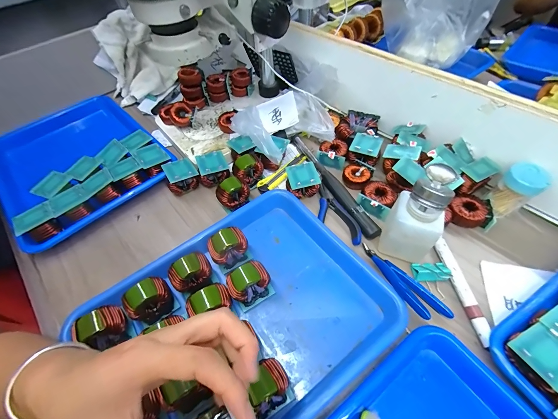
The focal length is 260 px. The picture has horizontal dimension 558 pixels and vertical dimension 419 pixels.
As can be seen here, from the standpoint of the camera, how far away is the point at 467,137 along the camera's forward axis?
0.396m

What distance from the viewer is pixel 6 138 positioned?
51.7 cm

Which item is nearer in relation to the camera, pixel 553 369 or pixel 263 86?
pixel 553 369

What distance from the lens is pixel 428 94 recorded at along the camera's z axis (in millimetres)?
401

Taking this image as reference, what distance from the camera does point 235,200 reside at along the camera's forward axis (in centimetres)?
40.2

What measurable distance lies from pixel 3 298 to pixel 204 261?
29.99 inches

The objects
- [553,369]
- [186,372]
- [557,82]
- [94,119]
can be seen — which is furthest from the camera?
[94,119]

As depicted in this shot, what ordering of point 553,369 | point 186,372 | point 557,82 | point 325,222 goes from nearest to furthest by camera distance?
1. point 186,372
2. point 553,369
3. point 325,222
4. point 557,82

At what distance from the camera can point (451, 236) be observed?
37.1cm

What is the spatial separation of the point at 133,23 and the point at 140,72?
9.5 cm

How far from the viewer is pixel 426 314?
0.265 meters

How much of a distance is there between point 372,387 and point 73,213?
1.477ft

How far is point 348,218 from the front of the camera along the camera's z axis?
384 mm

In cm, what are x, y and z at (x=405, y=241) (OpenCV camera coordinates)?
(15.5, 3.9, 31.8)

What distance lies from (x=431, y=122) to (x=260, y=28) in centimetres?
31.3

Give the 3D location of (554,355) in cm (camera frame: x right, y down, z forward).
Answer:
(25.5, 13.5, 24.0)

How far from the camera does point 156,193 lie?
44.3 cm

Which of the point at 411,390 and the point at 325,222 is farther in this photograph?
the point at 325,222

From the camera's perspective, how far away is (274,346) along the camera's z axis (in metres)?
0.297

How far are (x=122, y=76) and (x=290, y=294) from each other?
634 mm

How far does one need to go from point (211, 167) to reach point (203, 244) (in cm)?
13.0

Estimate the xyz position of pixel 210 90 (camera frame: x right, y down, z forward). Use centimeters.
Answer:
(-14.0, -24.4, 53.1)

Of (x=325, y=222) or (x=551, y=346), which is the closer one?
(x=551, y=346)
